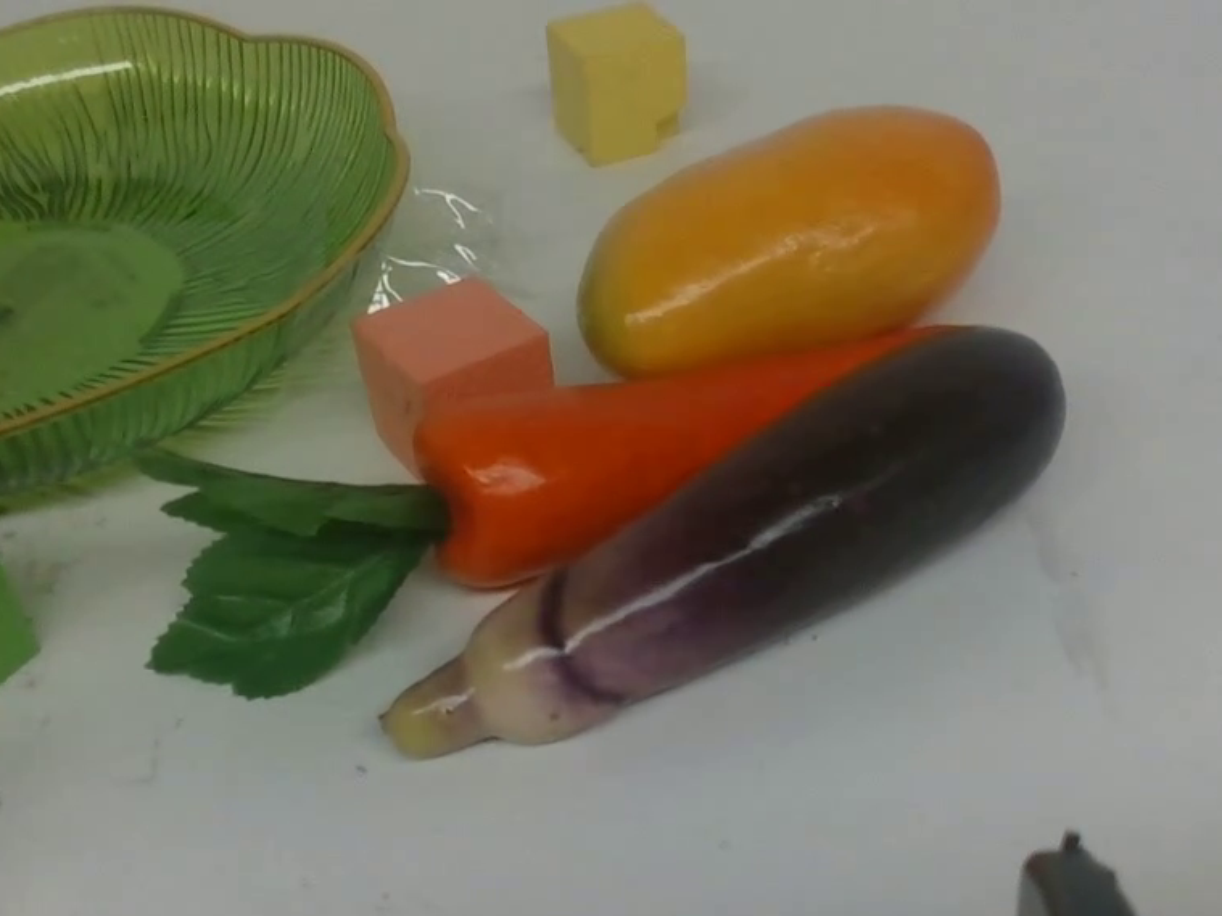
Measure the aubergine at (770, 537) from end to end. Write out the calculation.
Actual size ≈ 16.4 cm
Edges: (413, 757), (1054, 364)
Apparent size = √((1054 - 413)² + (757 - 364)²) = 752 px
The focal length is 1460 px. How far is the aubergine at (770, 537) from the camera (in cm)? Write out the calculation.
Depth = focal length · actual size / apparent size = 1460 · 16.4 / 752 = 31.8 cm
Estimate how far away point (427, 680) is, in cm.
29.1
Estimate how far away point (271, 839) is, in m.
0.279
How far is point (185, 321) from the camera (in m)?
0.422
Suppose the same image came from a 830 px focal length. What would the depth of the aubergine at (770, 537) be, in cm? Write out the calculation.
Depth = focal length · actual size / apparent size = 830 · 16.4 / 752 = 18.1 cm
